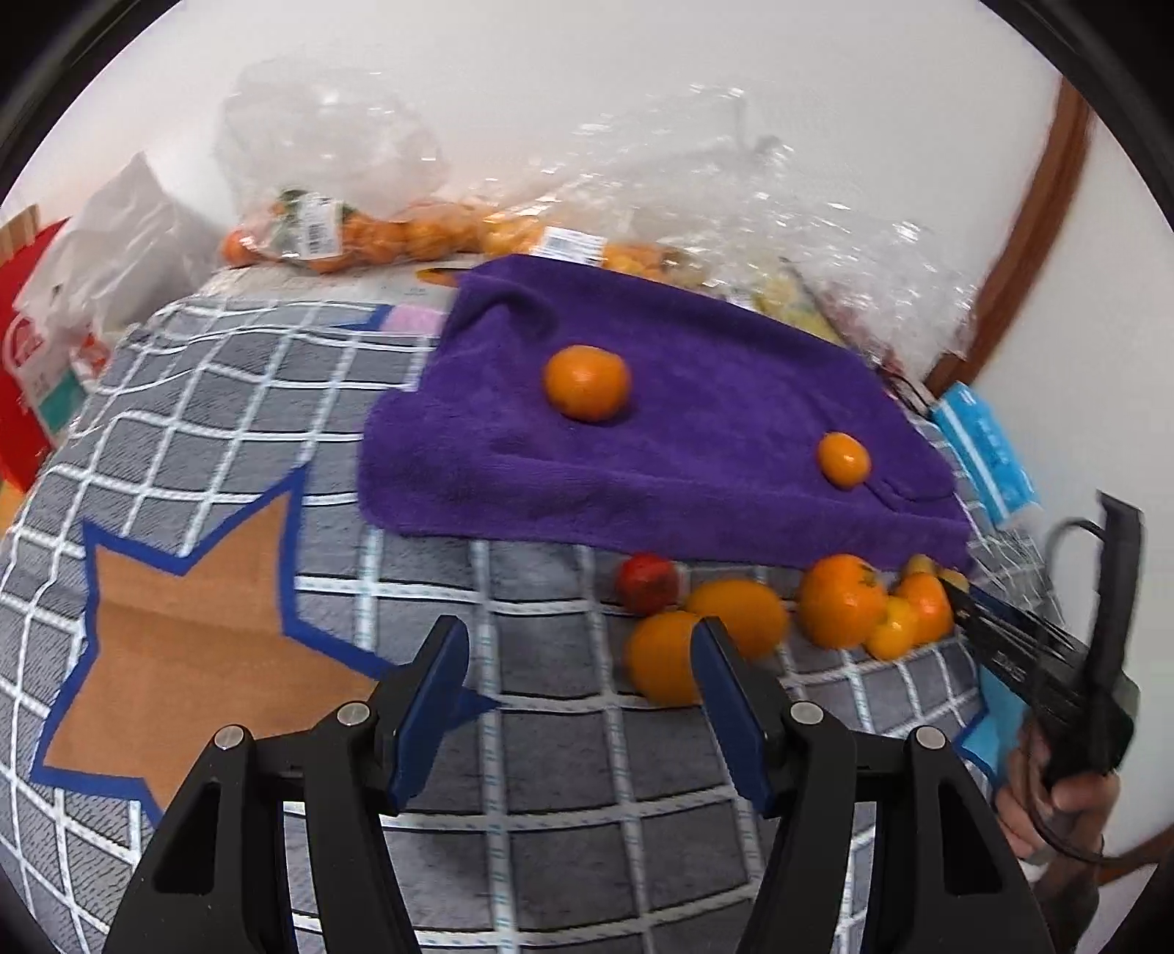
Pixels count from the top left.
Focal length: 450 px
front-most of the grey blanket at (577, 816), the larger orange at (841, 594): The grey blanket
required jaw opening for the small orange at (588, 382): 4.4 cm
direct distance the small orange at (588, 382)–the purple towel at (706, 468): 7.7 cm
